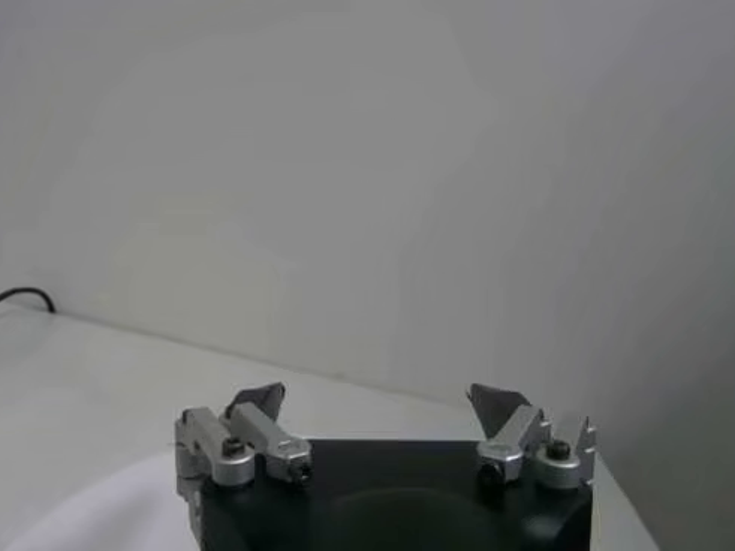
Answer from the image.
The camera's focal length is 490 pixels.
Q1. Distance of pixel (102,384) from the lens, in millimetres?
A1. 454mm, roughly.

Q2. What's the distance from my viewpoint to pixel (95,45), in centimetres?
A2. Around 53.0cm.

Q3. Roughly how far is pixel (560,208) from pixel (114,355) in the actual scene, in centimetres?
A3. Approximately 48.2cm.

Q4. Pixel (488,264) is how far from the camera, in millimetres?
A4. Estimated at 504mm.

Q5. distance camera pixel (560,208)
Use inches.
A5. Pixel (560,208) sits about 19.0in away.

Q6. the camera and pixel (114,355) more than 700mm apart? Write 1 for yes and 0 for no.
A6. 0

